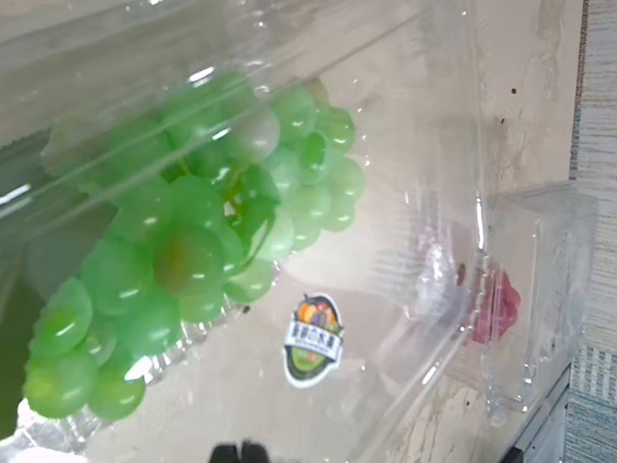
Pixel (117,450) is 0.0 cm above the table.
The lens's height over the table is 15.9 cm.
